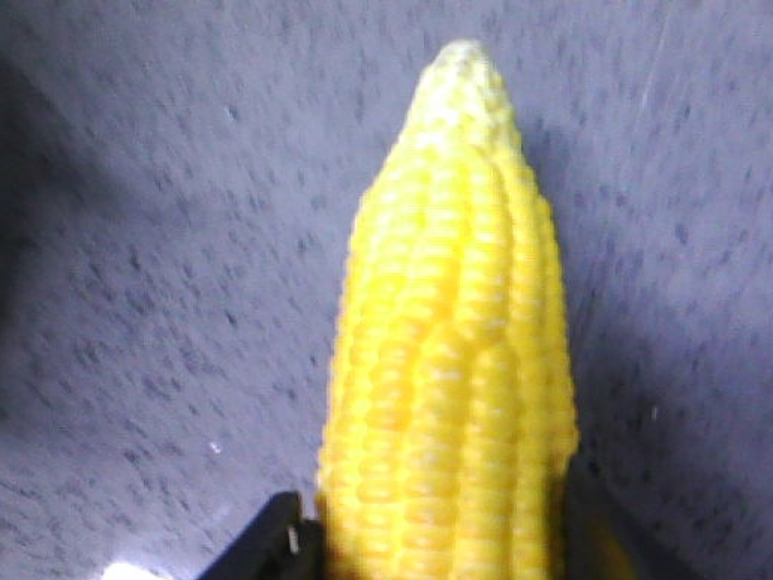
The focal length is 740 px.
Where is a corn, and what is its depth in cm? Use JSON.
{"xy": [450, 442], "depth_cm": 10.2}
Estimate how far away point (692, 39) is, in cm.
20.5
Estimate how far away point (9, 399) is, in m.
0.198
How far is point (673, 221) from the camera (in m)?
0.192
